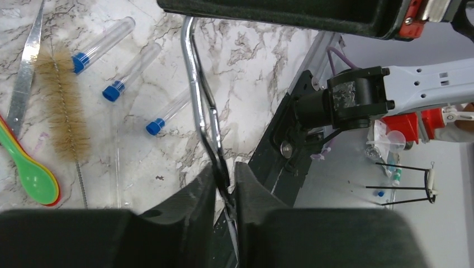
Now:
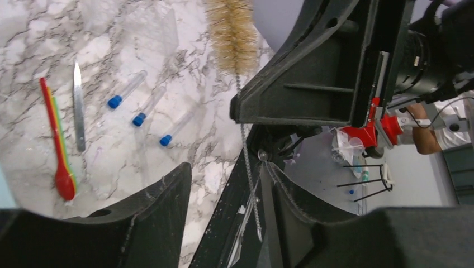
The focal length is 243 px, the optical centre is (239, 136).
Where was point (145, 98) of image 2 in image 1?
[127, 60]
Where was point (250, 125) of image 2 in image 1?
[274, 108]
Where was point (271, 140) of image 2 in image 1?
[300, 130]
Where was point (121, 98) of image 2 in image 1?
[88, 58]
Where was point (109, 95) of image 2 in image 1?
[69, 51]
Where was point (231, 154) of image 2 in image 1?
[246, 147]
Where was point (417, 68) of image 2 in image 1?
out of view
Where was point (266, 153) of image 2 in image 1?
[291, 147]
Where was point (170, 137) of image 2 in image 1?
[162, 121]
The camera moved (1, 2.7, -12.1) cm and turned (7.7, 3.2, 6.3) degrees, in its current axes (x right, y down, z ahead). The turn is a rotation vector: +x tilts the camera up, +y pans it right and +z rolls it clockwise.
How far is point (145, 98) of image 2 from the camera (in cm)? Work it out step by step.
In image 1: (127, 60)
Lens distortion: small
Corrected for the turn = (127, 60) rotated by (-7.7, -3.2, -6.3) degrees = (108, 106)
Shift in x = 108 - 145 = -37 px
Pixels from centre = 108 - 239 = -131 px
Depth = (focal length * move right - pixels from centre * move ahead) / shift = (243 * 1 - (-131) * (-12.1)) / (-37) = (243 - 1585.1) / (-37) = -1342.1 / (-37) = 36.3 cm
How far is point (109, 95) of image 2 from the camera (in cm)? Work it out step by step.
In image 1: (69, 51)
Lens distortion: small
Corrected for the turn = (69, 51) rotated by (-7.7, -3.2, -6.3) degrees = (47, 103)
Shift in x = 47 - 109 = -62 px
Pixels from centre = 47 - 239 = -192 px
Depth = (focal length * move right - pixels from centre * move ahead) / shift = (243 * 1 - (-192) * (-12.1)) / (-62) = (243 - 2323.2) / (-62) = -2080.2 / (-62) = 33.6 cm
